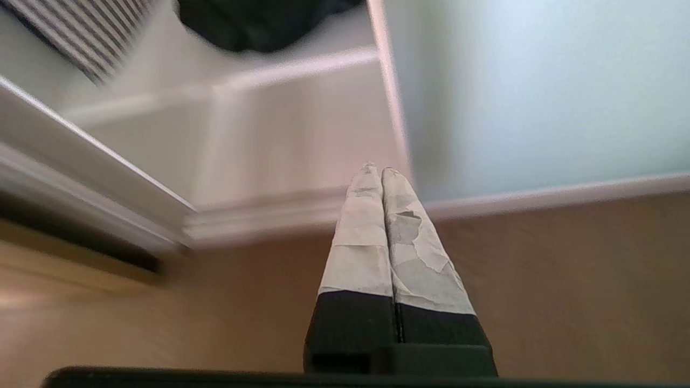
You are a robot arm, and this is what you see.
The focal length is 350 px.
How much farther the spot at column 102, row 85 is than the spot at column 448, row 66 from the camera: 21.7 centimetres.
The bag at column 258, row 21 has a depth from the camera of 53.4 centimetres.
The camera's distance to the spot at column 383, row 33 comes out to 43.9 centimetres.
